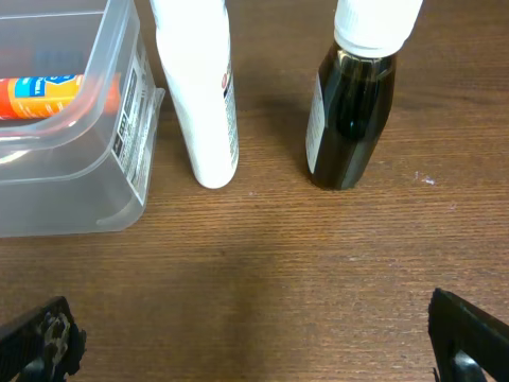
1. If something is placed just left of the white cap near (x=374, y=21) in the picture, is it on the side of the white cap near (x=374, y=21) that faces the white bottle near (x=191, y=20)?
yes
2. If a spotlight crossed the photo starting at the right edge, would it light the white cap near (x=374, y=21) before or after lighting the centre?
before
3. If this image were shown on a transparent display and viewed from its front, is the white bottle near (x=191, y=20) to the left or right of the dark bottle near (x=356, y=73)?
left
